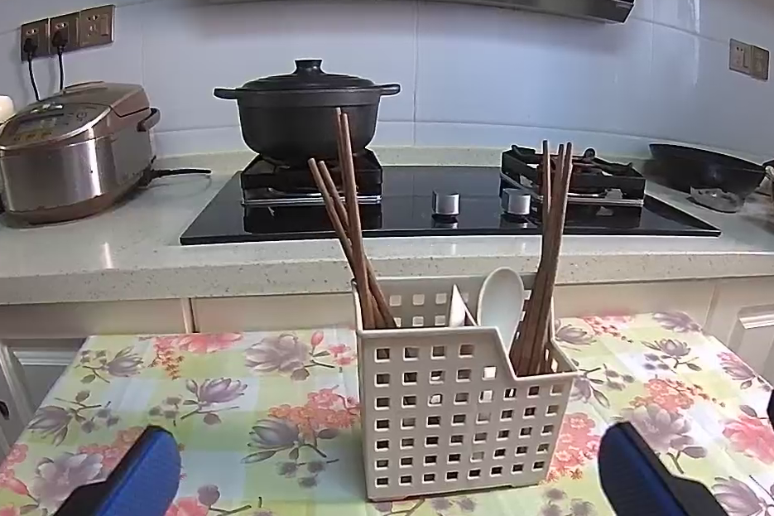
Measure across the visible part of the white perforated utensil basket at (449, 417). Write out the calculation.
Actual span ≈ 16.0 cm
Edges: (460, 277), (474, 490)
Apparent span = √((474 − 460)² + (490 − 277)²) = 213 px
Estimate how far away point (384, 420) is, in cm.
32.7
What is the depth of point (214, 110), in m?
1.024
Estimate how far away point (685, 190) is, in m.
0.991
